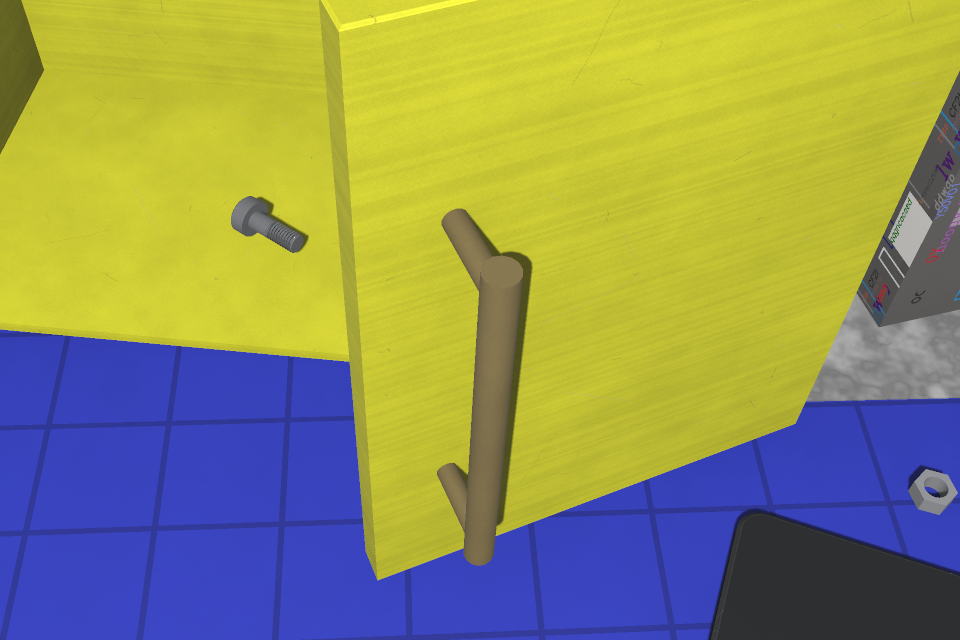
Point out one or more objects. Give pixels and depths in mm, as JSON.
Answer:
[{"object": "bolt", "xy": [259, 222], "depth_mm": 551}]

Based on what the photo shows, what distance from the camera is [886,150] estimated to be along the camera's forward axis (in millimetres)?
369

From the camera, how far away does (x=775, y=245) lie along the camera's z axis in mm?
385

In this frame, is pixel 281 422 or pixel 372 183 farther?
pixel 281 422

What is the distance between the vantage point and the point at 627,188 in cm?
32.7

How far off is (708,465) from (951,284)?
0.154 metres

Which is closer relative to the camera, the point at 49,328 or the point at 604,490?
the point at 604,490

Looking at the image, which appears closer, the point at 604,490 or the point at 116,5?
the point at 604,490

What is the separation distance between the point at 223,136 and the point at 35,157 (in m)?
0.098

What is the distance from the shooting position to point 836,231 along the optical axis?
395 mm

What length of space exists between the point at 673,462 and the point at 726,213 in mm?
158

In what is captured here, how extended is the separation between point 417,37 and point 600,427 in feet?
0.708

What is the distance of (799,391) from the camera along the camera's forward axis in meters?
0.483

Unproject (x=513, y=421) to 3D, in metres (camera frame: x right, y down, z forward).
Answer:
(0.012, 0.036, 0.401)

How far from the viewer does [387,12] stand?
0.811 ft

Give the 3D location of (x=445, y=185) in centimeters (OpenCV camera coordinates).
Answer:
(-0.9, -3.5, 29.4)

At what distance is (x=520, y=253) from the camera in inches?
12.97

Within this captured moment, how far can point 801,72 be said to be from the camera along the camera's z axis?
12.61 inches
